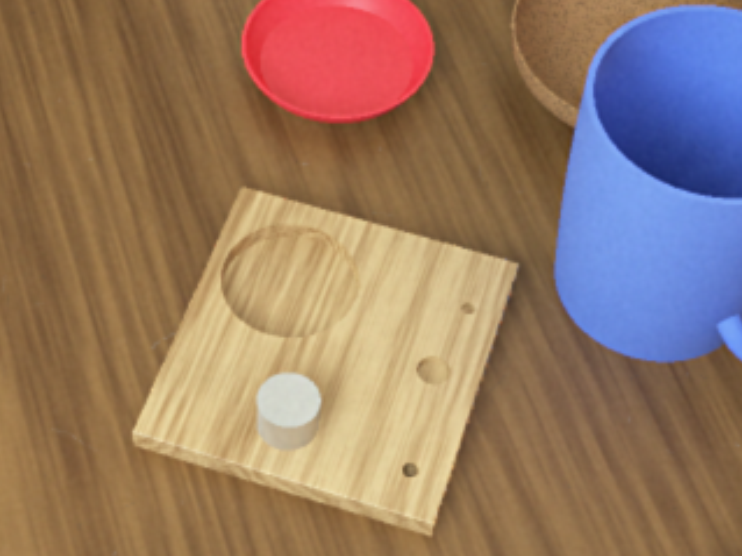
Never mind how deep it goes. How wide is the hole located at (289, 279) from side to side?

2 inches

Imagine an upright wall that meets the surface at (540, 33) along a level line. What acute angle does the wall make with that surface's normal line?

37°

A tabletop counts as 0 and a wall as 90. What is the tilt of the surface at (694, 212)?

90°

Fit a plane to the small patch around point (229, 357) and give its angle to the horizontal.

0°

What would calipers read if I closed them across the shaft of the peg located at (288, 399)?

1 inch

